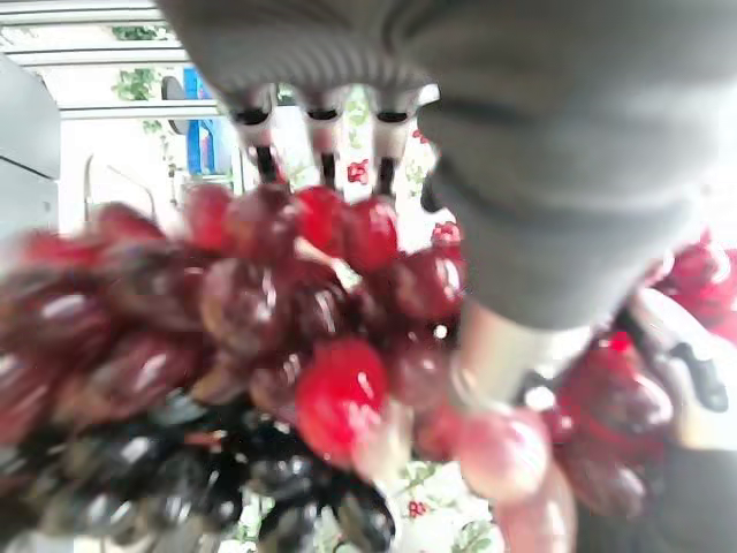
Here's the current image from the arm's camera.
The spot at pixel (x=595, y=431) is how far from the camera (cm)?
12.8 centimetres
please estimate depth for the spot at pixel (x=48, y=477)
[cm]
12.2 centimetres
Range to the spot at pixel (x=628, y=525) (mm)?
124 millimetres
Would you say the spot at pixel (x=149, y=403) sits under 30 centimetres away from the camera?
Yes
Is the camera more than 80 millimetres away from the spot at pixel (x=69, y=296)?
Yes
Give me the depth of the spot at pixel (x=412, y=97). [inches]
5.2 inches
